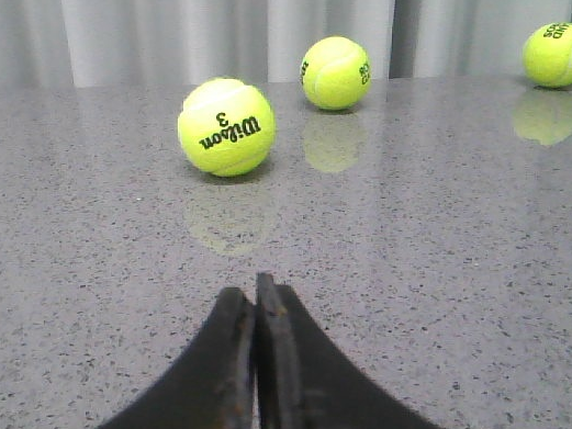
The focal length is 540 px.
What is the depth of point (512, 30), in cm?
62.9
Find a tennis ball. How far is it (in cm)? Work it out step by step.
Pixel: (226, 119)
Edges: (226, 78), (226, 176)
Apparent size = 176 - 78 = 98 px
Actual size ≈ 6.5 cm
Depth = focal length * actual size / apparent size = 540 * 6.5 / 98 = 35.8 cm
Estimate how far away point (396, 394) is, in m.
0.197
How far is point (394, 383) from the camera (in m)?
0.201
